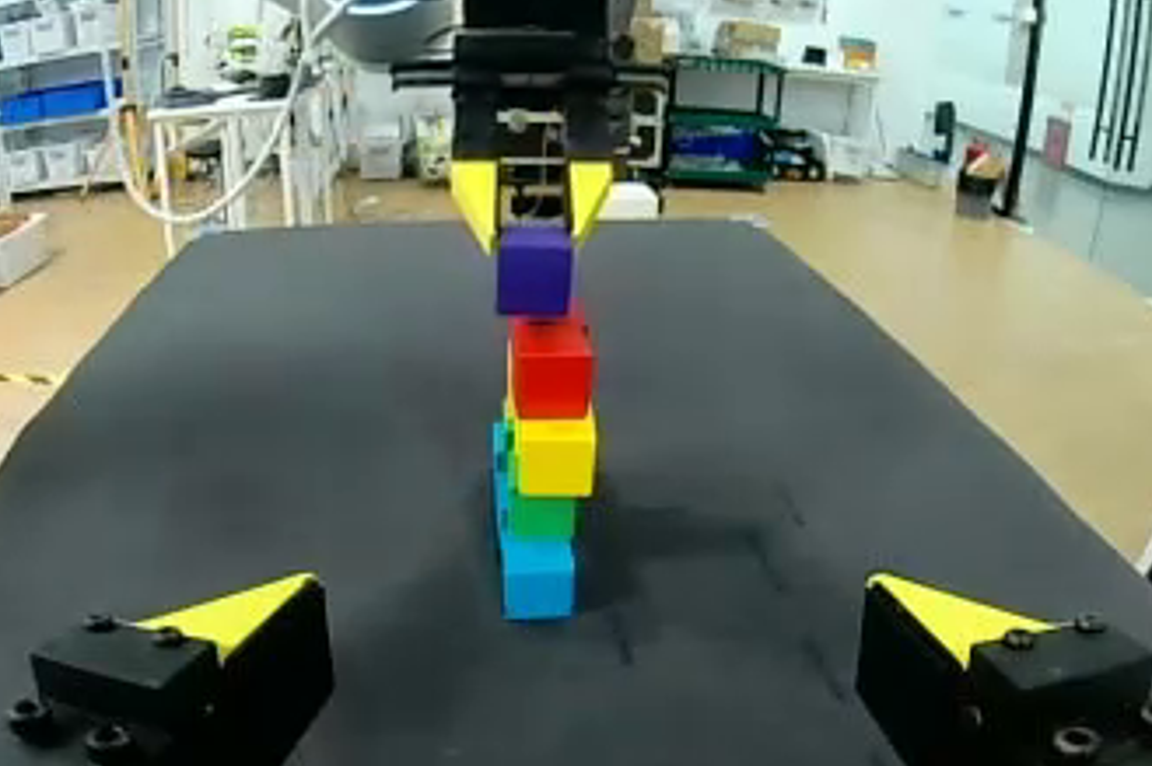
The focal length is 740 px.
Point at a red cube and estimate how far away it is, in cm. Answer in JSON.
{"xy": [547, 344], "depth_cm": 30.2}
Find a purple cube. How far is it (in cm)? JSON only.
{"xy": [533, 250], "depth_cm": 29.5}
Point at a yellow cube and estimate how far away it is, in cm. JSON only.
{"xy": [554, 449], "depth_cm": 29.4}
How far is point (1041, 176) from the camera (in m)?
3.908
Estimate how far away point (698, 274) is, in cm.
72.8
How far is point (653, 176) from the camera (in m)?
4.108
